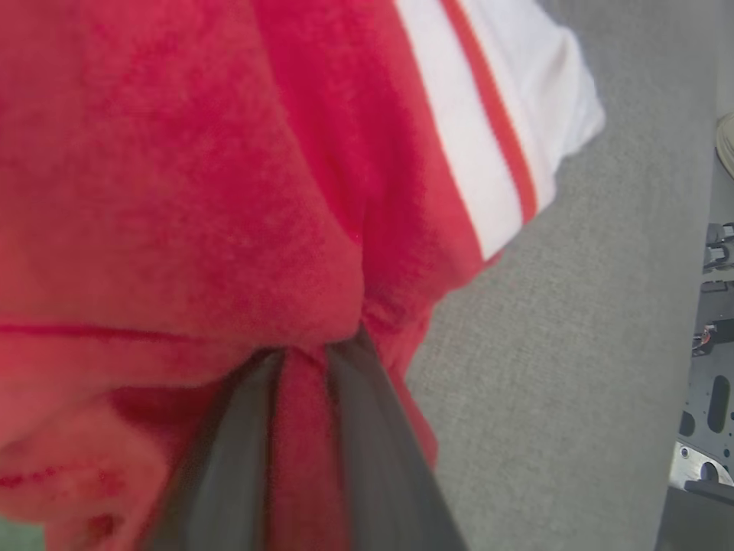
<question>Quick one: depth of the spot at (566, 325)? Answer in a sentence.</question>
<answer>The camera sees the spot at (566, 325) at a depth of 5.3 inches.</answer>
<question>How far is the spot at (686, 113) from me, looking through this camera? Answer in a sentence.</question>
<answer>Along the camera's viewing axis, the spot at (686, 113) is 6.7 inches out.</answer>
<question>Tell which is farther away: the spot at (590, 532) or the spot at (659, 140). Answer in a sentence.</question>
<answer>Of the spot at (590, 532) and the spot at (659, 140), the one with the larger depth is the spot at (659, 140).</answer>
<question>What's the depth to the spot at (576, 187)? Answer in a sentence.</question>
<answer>From the look of it, the spot at (576, 187) is 5.6 inches from the camera.</answer>
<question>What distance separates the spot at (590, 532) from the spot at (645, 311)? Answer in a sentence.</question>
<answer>The distance of the spot at (590, 532) from the spot at (645, 311) is about 3.1 inches.</answer>
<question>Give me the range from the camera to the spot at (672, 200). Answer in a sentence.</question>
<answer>From the lens, the spot at (672, 200) is about 6.3 inches away.</answer>
